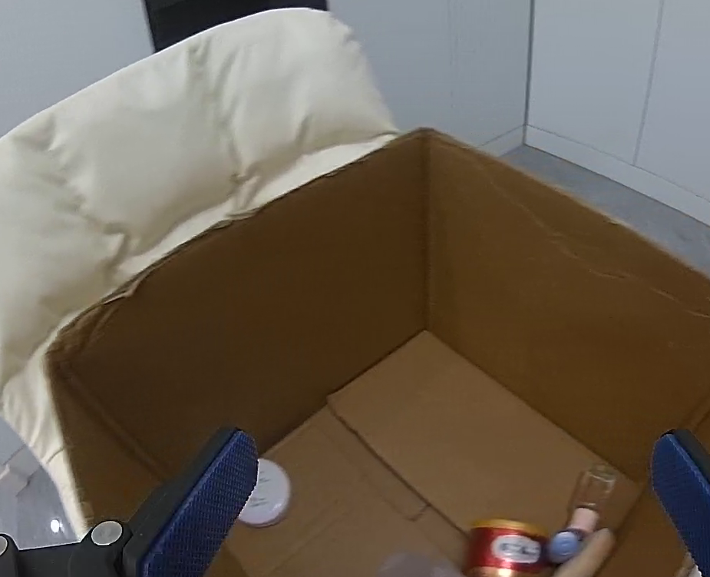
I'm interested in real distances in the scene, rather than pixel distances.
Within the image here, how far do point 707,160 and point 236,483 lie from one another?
4.645 ft

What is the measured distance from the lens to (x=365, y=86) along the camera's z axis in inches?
18.75

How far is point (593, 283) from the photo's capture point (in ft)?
0.881

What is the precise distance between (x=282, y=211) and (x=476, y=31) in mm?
1163

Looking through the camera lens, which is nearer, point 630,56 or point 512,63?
point 630,56

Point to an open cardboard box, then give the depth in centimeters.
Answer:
[579,270], 27.4 centimeters

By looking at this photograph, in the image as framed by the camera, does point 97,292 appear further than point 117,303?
Yes

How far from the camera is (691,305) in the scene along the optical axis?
211mm

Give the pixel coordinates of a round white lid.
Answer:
(265, 492)

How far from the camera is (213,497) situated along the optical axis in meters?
0.091

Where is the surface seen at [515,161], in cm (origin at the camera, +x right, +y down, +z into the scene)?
(52.7, -43.1, 147.9)

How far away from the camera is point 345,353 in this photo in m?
0.402

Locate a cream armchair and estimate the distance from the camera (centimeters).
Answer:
(150, 185), 40.9 centimeters

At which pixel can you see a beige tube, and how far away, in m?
(579,562), 0.239 m

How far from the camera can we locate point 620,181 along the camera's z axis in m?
1.311

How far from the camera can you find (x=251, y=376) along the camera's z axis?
33.8 centimetres

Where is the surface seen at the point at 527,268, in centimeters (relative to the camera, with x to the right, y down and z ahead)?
(12.0, -1.4, 31.4)

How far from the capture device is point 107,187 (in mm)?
386

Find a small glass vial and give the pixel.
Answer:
[591, 489]

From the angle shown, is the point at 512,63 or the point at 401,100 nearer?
the point at 401,100

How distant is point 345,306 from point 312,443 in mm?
125

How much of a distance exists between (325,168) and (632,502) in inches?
16.97
